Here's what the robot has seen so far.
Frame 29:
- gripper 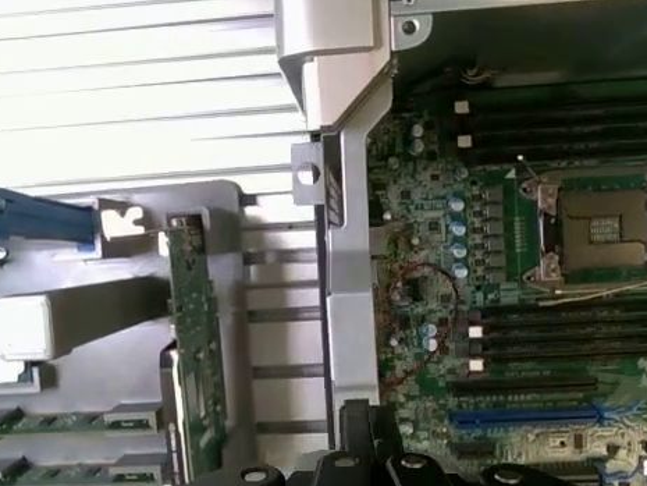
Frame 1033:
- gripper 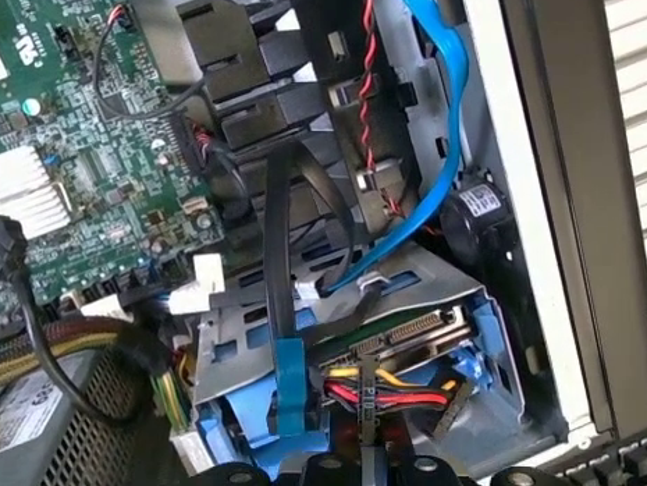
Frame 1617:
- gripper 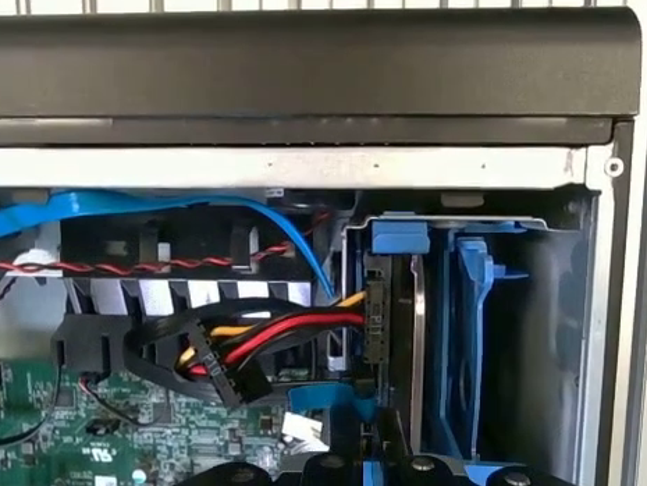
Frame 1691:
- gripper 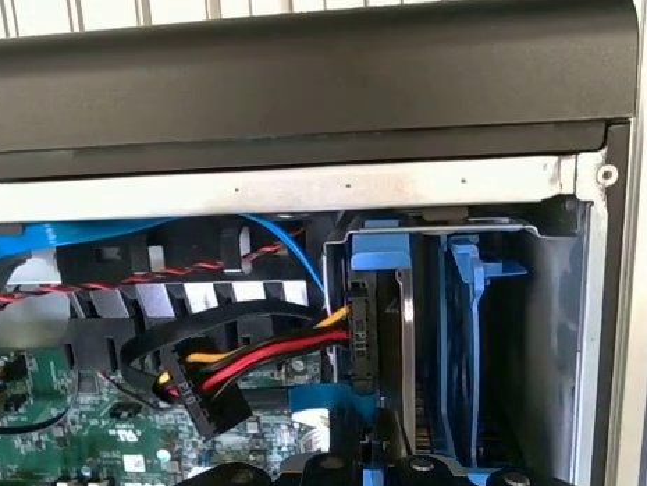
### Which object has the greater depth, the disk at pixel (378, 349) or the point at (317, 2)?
The point at (317, 2)

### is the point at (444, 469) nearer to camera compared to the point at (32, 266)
Yes

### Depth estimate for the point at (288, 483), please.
10.3 centimetres

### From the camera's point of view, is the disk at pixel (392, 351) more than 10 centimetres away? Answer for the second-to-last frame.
Yes

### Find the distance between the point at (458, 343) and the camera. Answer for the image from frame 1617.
20.0 centimetres

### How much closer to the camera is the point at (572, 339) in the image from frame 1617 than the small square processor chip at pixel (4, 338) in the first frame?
6.4 centimetres

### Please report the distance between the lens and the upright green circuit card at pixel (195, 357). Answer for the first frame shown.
31.0 centimetres

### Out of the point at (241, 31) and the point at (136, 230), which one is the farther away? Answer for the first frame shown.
The point at (241, 31)

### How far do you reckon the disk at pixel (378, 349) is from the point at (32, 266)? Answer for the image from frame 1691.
15.7 centimetres

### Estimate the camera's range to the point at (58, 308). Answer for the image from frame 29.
24.0 centimetres

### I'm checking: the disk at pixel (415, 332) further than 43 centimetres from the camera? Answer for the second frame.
No

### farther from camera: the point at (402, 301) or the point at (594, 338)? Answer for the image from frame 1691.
The point at (402, 301)

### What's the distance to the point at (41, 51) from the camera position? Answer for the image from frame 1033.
27.8 centimetres

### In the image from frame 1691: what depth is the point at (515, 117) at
12.9 centimetres

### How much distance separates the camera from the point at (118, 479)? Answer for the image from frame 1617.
31.9 centimetres

